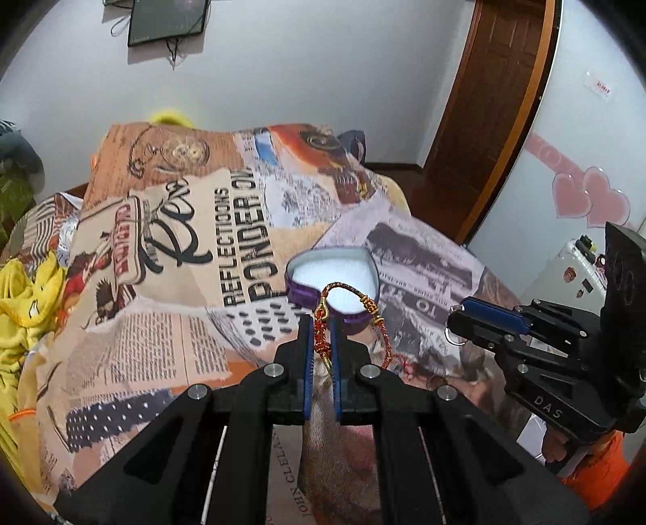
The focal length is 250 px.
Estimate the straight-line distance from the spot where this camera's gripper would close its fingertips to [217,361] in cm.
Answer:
10.6

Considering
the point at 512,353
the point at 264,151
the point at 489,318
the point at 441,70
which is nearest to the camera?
the point at 512,353

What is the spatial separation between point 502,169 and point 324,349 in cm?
125.4

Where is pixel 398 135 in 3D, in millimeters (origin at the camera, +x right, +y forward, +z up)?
(620, 1808, 1040)

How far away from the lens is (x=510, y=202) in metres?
0.946

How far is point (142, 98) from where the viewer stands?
2.682 feet

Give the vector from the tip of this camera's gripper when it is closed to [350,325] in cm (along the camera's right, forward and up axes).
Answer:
(2.5, 9.2, -2.5)

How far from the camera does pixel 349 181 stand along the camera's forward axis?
0.524 meters

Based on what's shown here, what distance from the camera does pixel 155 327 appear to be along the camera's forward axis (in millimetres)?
173

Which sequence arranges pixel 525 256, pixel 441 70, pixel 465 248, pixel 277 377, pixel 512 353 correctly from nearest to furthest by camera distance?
pixel 277 377, pixel 512 353, pixel 525 256, pixel 465 248, pixel 441 70

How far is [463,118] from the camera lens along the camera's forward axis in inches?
60.74

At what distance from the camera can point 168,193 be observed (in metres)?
0.388

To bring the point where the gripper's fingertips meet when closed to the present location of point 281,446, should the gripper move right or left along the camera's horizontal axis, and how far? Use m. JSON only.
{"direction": "left", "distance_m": 0.029}

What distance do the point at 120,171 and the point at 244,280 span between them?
1.488 feet

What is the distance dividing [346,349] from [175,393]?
0.461 feet

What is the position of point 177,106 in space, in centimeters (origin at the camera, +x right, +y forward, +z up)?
(-78.6, 96.9, 82.5)

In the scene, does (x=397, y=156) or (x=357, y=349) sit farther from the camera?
(x=397, y=156)

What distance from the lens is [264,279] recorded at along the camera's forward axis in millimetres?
280

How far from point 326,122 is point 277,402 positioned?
1710 millimetres

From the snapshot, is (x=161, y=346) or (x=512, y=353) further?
(x=161, y=346)

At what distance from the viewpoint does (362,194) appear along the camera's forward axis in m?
0.503

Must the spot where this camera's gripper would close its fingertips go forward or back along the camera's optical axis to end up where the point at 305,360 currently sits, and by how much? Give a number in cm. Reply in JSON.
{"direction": "back", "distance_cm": 4.5}

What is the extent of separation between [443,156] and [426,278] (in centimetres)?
202.1

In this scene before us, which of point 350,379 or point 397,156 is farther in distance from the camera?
point 397,156

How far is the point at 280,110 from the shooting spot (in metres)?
1.284

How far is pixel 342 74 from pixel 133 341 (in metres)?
1.675

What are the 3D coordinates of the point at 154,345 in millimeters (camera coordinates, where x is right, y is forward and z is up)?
(-141, 162, -70)
